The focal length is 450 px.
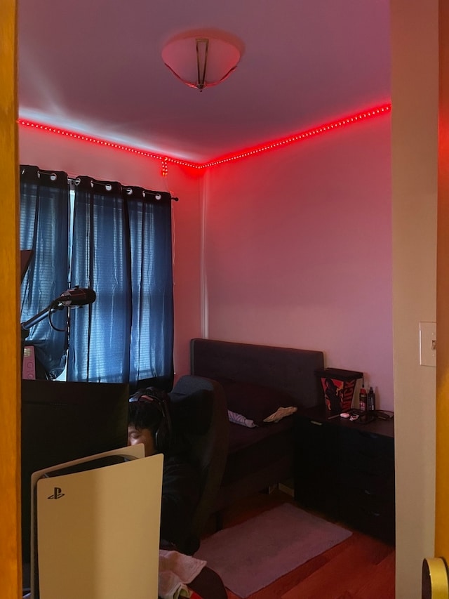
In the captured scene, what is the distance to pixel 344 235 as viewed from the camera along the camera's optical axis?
3.21 metres

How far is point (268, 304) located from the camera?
375cm

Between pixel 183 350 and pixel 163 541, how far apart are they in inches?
109

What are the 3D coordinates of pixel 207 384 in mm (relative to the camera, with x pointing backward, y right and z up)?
(-1894, -72, -358)

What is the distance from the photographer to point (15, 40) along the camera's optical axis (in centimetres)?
42

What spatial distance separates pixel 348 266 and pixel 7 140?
2.99 metres

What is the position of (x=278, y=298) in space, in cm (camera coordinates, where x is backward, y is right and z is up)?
(-367, 44, 1)

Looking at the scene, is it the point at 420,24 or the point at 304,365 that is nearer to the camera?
the point at 420,24

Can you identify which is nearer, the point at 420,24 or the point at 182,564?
the point at 182,564

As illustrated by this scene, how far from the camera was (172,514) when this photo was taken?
1619mm

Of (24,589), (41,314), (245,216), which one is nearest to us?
(24,589)

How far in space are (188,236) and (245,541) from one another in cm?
260

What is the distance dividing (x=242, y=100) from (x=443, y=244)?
8.32 feet

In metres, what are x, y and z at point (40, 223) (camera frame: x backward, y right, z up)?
(-3.13, -1.28, 0.53)

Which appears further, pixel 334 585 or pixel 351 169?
pixel 351 169

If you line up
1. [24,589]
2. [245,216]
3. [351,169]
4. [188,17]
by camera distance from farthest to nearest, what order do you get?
1. [245,216]
2. [351,169]
3. [188,17]
4. [24,589]

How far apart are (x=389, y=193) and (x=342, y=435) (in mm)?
1580

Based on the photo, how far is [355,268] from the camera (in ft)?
10.3

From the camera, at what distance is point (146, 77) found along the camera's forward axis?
98.8 inches

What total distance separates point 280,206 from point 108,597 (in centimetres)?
323

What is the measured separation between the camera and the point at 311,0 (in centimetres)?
185

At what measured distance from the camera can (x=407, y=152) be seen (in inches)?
51.8

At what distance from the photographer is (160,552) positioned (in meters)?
1.02
